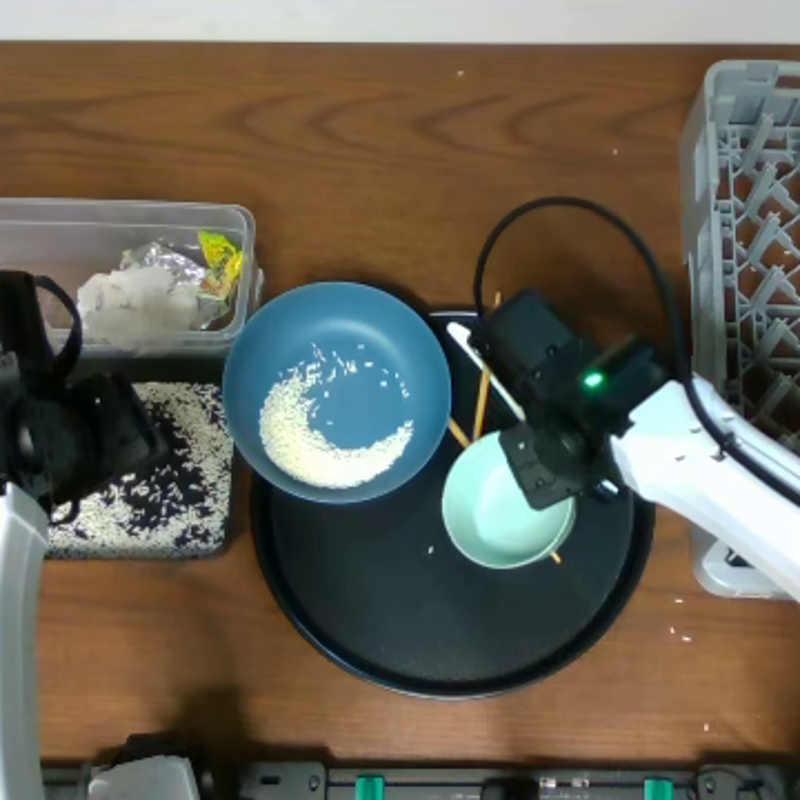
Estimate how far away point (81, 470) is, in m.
0.629
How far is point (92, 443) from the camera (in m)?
0.645
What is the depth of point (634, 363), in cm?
58.4
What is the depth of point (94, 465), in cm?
65.8
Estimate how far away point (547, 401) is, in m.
0.606
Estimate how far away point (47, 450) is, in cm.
51.5
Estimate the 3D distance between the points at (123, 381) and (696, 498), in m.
0.393
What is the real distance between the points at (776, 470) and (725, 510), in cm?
3.2
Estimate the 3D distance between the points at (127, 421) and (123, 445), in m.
0.016
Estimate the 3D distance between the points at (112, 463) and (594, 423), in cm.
32.0
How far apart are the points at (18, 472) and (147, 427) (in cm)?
20.5
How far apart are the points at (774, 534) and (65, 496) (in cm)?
44.2
